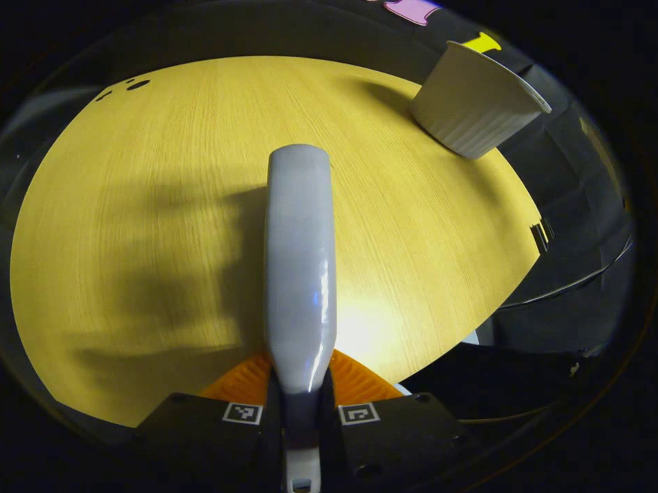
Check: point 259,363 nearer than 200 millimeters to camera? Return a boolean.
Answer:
True
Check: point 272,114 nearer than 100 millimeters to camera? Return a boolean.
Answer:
False
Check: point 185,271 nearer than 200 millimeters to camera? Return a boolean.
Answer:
True
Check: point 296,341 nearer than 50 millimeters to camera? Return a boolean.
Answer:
False
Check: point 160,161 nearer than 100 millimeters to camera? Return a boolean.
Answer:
False
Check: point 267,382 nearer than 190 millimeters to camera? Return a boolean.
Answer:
True
